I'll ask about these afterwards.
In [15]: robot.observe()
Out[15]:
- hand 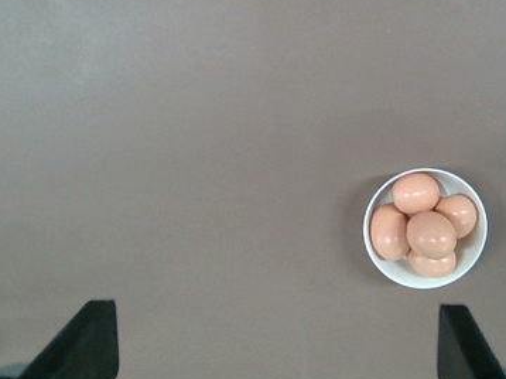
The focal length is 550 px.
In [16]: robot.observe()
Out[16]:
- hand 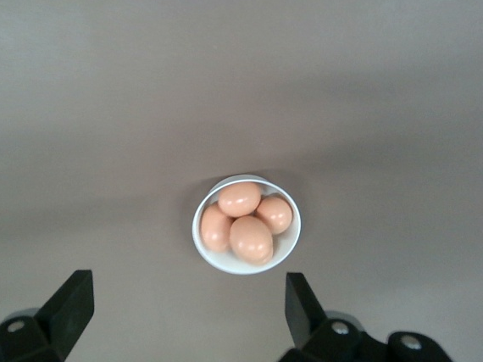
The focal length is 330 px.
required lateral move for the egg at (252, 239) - right
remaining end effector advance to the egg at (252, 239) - 16 centimeters
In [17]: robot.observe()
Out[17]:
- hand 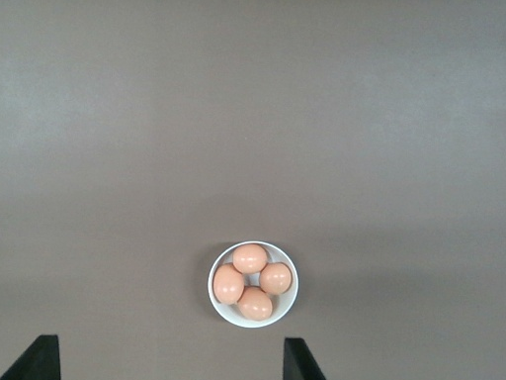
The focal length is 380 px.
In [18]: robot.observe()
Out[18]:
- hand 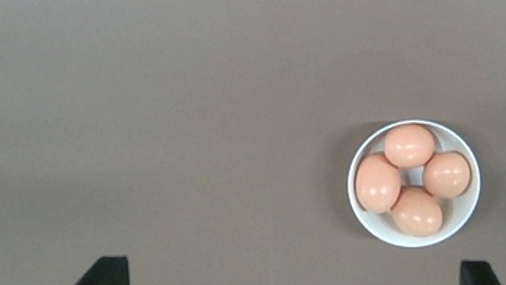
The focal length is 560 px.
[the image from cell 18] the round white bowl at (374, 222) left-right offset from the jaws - right by 5 centimeters
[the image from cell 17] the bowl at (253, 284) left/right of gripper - right
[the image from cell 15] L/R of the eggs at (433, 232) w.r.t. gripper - right
